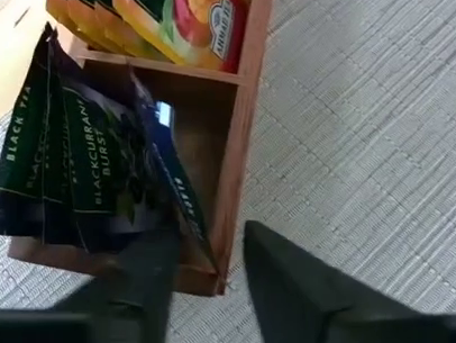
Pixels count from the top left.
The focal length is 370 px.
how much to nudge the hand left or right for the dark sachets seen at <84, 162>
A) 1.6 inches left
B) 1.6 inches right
A
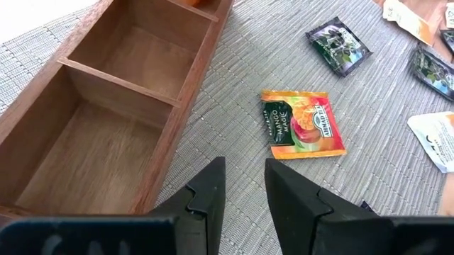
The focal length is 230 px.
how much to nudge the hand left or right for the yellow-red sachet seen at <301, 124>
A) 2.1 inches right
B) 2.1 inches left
A
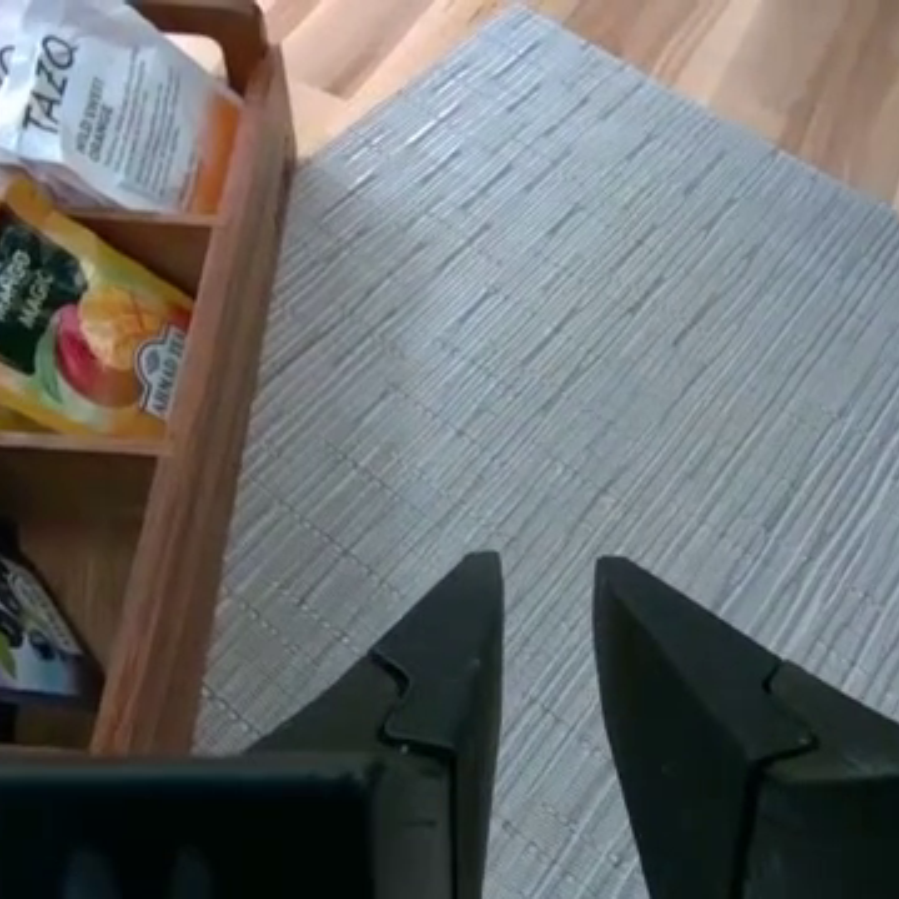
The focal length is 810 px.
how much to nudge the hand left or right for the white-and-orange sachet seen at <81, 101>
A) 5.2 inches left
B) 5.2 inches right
A
